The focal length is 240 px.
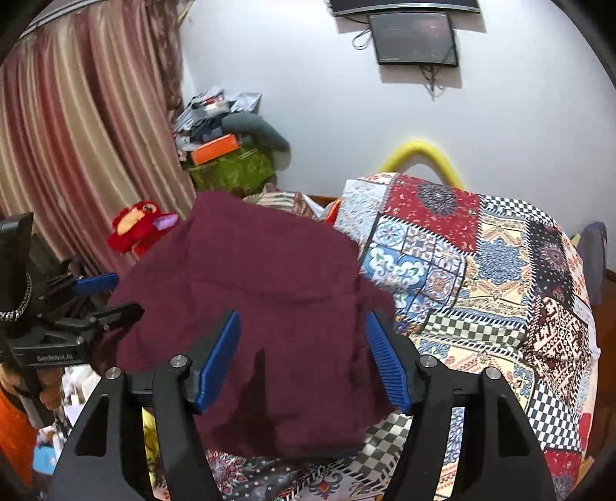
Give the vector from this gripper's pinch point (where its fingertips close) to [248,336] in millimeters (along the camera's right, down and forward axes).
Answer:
(-38, 21, 30)

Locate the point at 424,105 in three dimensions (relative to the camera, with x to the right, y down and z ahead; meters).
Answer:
(0.602, -0.725, 0.875)

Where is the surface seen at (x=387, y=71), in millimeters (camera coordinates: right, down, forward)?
(429, -894, 850)

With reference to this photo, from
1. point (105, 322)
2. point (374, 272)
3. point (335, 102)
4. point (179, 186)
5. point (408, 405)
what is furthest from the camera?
point (179, 186)

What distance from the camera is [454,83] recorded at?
2.317ft

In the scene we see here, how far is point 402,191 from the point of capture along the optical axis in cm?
50.2

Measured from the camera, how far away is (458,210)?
18.69 inches

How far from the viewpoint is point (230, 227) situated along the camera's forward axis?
8.78 inches

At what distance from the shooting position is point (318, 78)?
3.464 feet

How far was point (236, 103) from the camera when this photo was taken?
125.4 centimetres

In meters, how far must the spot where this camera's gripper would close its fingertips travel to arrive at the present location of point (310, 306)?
0.044

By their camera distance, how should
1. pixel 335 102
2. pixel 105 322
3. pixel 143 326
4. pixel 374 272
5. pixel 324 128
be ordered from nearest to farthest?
pixel 105 322 < pixel 143 326 < pixel 374 272 < pixel 335 102 < pixel 324 128

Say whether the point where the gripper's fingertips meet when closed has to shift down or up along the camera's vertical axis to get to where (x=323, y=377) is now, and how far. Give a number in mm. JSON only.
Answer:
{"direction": "down", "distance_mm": 40}

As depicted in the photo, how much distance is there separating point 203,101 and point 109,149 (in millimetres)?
715

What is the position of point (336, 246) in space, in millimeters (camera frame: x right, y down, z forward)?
(32, -8, 209)

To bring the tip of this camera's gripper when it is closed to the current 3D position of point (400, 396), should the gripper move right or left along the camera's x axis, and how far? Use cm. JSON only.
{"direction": "right", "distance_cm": 3.4}

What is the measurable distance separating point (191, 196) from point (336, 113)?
113.1 cm

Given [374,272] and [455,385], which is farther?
[374,272]

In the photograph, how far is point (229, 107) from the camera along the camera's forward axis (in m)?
1.249

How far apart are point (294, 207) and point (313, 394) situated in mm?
823

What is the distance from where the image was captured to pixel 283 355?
146mm

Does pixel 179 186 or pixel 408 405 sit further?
pixel 179 186

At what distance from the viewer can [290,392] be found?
130mm

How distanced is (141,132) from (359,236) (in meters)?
1.592

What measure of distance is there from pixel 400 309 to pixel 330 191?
1239mm

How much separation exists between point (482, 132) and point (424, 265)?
0.946m

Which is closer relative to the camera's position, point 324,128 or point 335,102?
point 335,102
